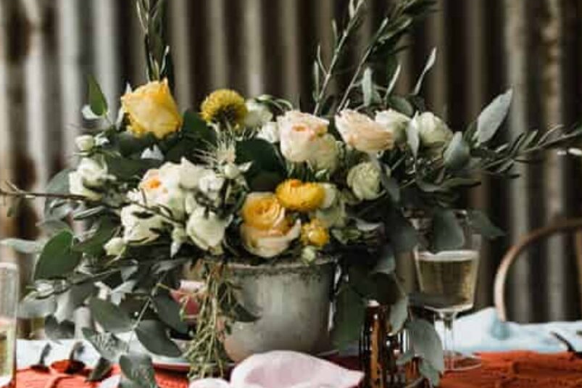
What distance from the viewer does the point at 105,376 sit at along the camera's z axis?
158cm

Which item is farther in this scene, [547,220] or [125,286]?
[547,220]

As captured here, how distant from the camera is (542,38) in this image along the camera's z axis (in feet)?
9.42

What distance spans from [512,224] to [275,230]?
1.74m

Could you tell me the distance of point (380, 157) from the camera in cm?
142

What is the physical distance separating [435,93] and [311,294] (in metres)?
1.58

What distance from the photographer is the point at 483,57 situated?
2873 mm

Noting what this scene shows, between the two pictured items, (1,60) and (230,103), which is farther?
(1,60)

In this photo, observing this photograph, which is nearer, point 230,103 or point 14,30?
point 230,103

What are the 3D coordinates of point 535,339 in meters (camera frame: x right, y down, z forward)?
(0.38, 0.23, 1.77)

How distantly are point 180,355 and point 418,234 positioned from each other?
0.33 m

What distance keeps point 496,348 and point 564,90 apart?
51.3 inches

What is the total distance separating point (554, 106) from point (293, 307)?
1667mm

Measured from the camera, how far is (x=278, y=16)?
2.85m

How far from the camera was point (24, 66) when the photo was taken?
2811 millimetres

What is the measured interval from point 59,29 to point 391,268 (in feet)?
5.46

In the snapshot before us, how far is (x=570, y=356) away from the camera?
64.2 inches

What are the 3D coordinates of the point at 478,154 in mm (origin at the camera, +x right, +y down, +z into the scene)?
(239, -51, 1440)

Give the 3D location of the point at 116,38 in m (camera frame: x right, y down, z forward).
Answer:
(-0.43, -0.39, 2.81)

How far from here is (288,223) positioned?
1318 mm

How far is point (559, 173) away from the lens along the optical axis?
2917mm
